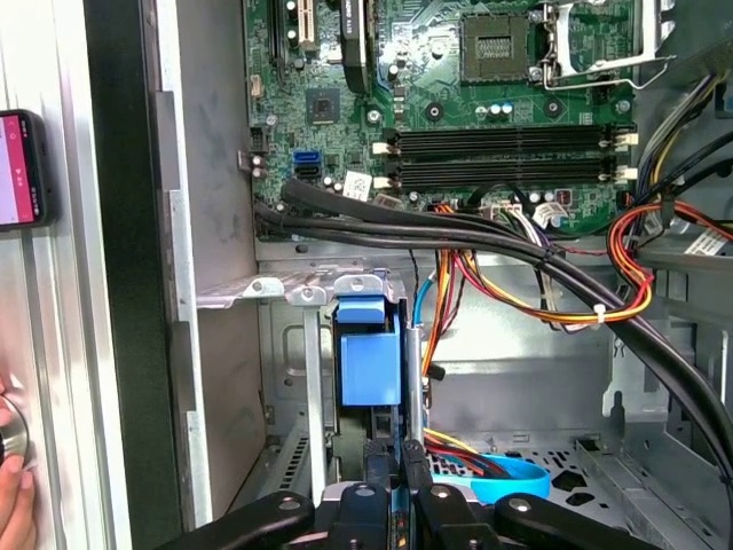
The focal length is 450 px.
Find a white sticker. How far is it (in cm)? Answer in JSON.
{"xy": [357, 183], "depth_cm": 22.9}
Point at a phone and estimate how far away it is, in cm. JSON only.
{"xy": [24, 191], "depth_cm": 31.1}
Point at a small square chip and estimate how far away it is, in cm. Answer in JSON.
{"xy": [495, 56], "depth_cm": 28.5}
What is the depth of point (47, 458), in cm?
34.5
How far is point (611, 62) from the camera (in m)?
0.267
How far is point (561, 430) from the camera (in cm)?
32.5
